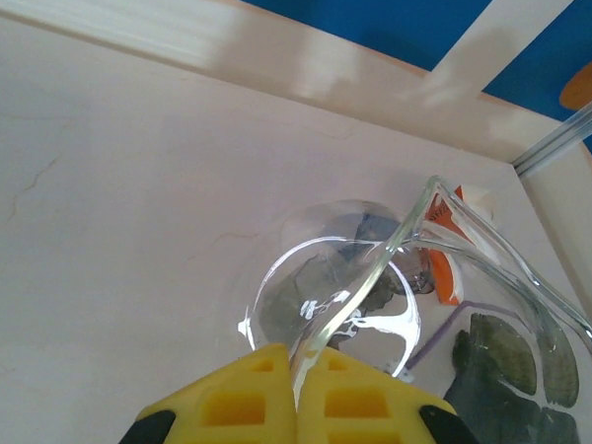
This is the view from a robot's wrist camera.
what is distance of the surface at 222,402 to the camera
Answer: around 0.070 m
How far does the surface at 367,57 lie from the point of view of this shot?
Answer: around 0.650 m
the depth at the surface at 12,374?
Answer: around 0.326 m
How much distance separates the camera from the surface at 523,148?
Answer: around 0.904 m
